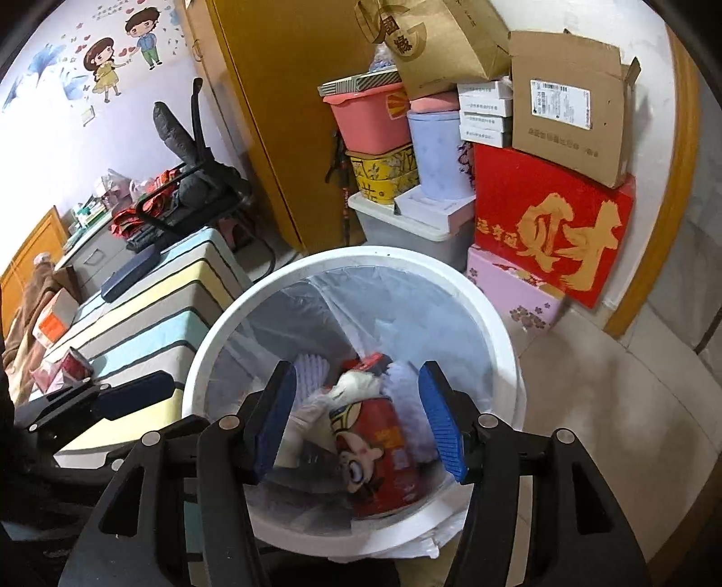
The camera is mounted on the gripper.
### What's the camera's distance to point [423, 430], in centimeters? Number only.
18.5

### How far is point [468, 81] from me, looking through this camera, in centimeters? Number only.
40.4

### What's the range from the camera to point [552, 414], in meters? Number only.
0.523

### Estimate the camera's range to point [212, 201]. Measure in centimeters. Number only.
82.3

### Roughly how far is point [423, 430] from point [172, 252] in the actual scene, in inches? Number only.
18.1

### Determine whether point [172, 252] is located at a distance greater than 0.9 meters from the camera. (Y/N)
N

